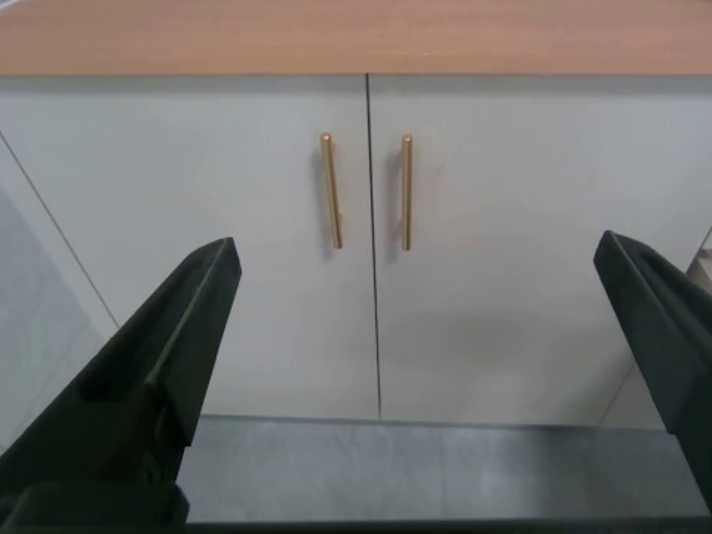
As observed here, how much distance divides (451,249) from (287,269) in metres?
0.21

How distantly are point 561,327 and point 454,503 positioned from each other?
0.39 m

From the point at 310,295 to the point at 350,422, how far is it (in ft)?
1.31

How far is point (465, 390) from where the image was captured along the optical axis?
80.6 centimetres

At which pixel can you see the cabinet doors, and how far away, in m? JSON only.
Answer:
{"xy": [534, 297], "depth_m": 0.636}

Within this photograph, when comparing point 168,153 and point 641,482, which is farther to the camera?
point 641,482

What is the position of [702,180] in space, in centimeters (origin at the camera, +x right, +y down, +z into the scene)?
(36.7, -9.2, 48.8)

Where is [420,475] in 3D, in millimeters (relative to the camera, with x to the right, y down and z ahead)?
(119, 384, 879)

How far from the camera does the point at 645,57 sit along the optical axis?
39.0cm

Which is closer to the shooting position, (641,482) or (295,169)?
(295,169)

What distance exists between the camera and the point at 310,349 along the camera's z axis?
0.75 metres

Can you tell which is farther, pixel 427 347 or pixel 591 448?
pixel 591 448

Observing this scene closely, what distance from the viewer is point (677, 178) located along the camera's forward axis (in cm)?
48.9

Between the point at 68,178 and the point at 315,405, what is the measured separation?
526 millimetres

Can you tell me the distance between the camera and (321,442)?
0.93 metres

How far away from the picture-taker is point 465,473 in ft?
2.87

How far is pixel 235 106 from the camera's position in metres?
0.46

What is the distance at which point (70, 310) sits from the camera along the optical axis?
0.68 m
